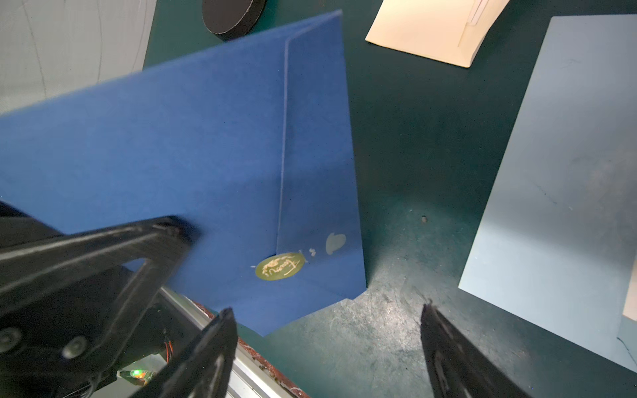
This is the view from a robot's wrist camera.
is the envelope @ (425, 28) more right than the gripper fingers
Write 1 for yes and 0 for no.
1

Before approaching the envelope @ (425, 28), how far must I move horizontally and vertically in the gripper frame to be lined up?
Move 8.9 cm to the right and 12.4 cm up.

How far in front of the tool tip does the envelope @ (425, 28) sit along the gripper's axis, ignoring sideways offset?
Estimated 17.9 cm.

